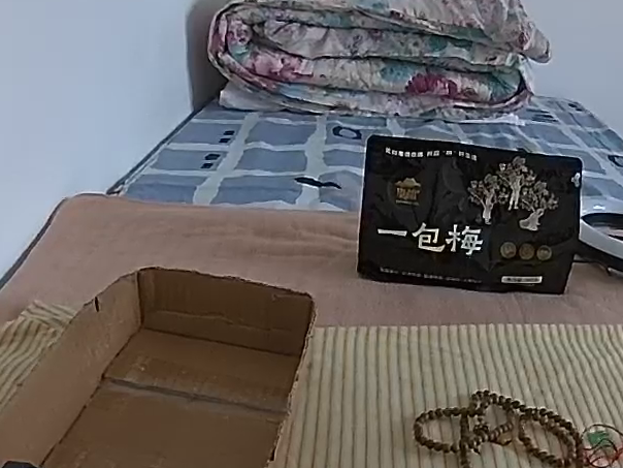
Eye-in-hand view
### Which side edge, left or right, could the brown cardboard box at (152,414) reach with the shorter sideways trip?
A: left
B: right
A: left

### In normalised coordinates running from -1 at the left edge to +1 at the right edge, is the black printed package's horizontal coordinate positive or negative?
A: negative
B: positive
B: positive

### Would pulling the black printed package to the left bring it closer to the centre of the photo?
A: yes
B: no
A: yes

